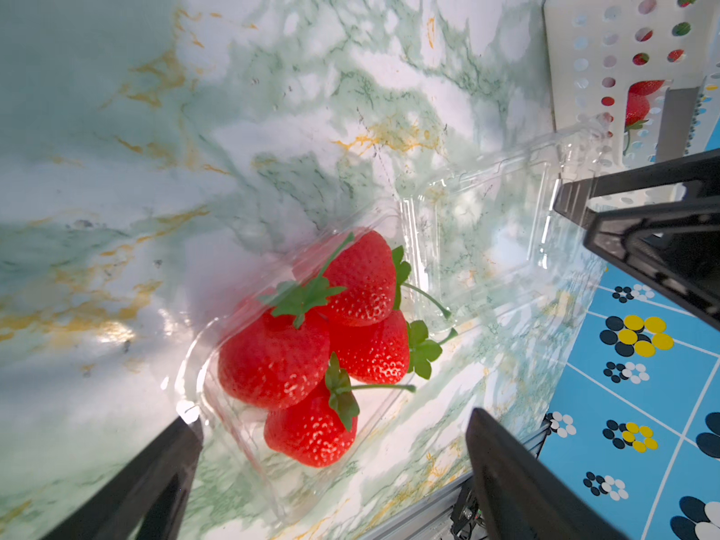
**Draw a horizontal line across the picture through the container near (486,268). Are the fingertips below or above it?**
below

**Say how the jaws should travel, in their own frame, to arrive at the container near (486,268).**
right: 13.6 cm, down: 4.1 cm, forward: 16.6 cm

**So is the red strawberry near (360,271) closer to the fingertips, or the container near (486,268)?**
red strawberry

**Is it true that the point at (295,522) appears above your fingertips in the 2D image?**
no

